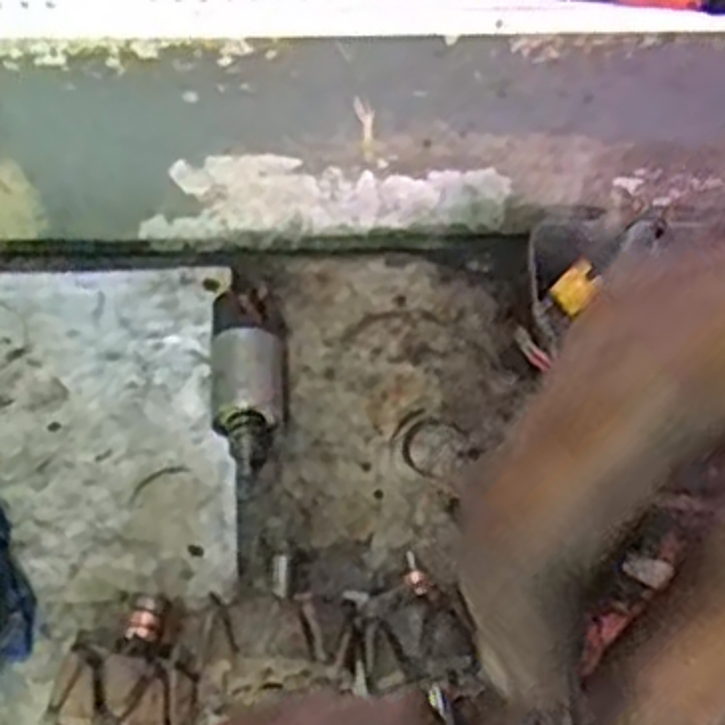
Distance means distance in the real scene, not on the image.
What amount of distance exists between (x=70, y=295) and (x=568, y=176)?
44.0 centimetres

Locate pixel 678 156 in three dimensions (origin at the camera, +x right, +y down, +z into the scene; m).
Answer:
(0.277, -0.181, 1.050)

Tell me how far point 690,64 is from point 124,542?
56.4 cm

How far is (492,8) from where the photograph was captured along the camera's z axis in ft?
2.713

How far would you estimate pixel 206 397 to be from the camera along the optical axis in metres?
0.970

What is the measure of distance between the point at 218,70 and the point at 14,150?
187 mm

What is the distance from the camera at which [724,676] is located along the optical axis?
13.7 centimetres

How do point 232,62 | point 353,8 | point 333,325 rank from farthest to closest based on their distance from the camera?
point 333,325
point 232,62
point 353,8

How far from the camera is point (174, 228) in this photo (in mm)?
1062

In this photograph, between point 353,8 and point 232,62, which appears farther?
point 232,62

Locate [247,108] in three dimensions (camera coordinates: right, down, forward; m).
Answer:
(-0.090, -0.199, 0.958)

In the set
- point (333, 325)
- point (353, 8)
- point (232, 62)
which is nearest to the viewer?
point (353, 8)

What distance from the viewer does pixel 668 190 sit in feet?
3.550

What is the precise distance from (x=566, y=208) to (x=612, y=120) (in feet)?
0.358

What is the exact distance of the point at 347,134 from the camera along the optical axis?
3.215 feet

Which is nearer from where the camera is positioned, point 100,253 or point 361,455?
point 361,455

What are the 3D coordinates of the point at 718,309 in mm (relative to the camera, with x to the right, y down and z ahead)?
(45, -7, 150)

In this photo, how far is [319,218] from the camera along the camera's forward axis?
106.7cm

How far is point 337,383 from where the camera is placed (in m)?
0.977

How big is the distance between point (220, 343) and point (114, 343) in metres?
0.110

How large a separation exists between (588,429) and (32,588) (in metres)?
0.792

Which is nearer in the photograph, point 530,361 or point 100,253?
point 530,361

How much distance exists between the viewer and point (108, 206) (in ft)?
3.435
